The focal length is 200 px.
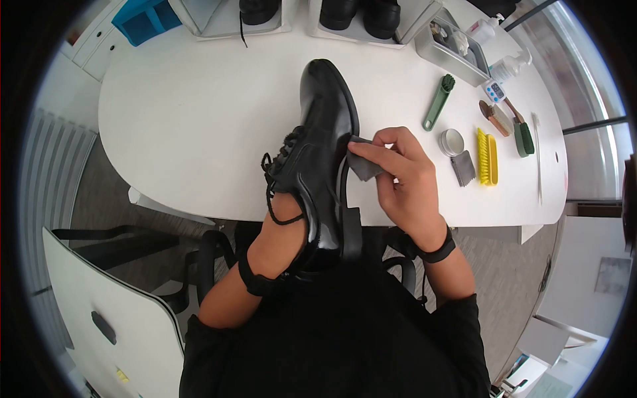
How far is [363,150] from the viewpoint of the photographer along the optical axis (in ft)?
0.710

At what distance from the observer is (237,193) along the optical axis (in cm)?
29.4

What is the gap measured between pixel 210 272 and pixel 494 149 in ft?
2.434

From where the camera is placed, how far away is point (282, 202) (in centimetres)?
23.0

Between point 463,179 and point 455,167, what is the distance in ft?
0.111

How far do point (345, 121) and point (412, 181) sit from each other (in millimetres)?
105

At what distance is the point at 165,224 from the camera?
0.904m

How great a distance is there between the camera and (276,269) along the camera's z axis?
22.5 centimetres

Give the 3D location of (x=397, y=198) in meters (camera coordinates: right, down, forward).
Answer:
(0.078, -0.009, 0.217)

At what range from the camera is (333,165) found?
229mm

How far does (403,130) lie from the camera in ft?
0.658

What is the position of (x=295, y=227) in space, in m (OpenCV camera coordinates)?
(-0.034, 0.024, 0.216)

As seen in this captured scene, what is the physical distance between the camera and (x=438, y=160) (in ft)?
1.196

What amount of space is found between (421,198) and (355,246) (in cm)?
11.0

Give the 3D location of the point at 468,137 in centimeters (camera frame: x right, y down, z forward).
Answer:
(33.2, -16.2, 37.6)

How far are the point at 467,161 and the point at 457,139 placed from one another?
59 mm

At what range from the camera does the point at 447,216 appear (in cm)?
36.6

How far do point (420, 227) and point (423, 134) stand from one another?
9.25 inches
